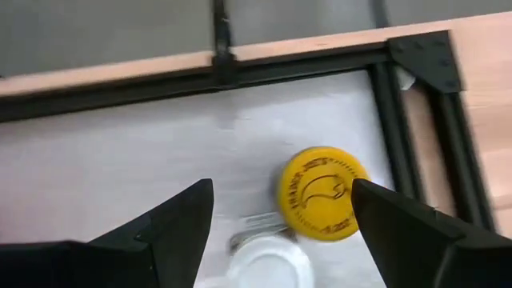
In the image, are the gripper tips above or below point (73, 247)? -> Above
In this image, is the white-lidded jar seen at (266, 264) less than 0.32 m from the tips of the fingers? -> Yep
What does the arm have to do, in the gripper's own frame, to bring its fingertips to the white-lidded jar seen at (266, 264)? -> 0.003 m to the left, 0.127 m down, 0.085 m forward
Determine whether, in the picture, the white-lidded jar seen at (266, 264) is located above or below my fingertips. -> Below
